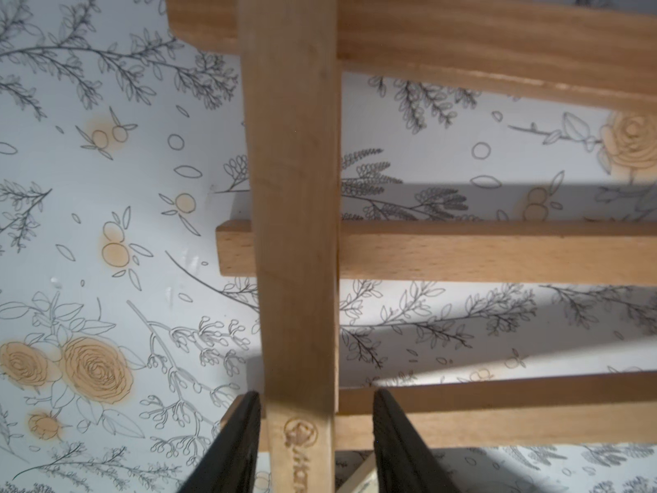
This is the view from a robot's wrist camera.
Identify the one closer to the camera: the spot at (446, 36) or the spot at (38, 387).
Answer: The spot at (446, 36)
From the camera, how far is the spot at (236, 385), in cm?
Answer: 14.0 cm
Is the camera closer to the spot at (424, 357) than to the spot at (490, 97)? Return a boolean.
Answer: False
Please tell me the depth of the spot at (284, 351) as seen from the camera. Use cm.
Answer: 7.5 cm
